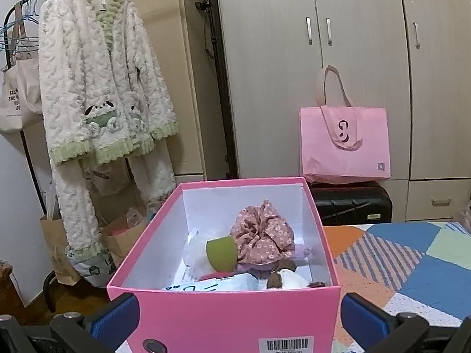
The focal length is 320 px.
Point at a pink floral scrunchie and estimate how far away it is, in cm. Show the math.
Location: (264, 232)
Edge pixels: (235, 241), (290, 226)
Apparent size = √((290 − 235)² + (241 − 226)²) = 57 px
Real size ≈ 7.5 cm
Depth = focal length × real size / apparent size = 320 × 7.5 / 57 = 42.1 cm
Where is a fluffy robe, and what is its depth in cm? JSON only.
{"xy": [97, 87], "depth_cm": 85.7}
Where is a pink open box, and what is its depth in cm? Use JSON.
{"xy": [216, 325], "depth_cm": 26.0}
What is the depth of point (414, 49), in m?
0.927
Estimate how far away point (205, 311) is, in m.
0.254
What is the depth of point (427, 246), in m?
0.461
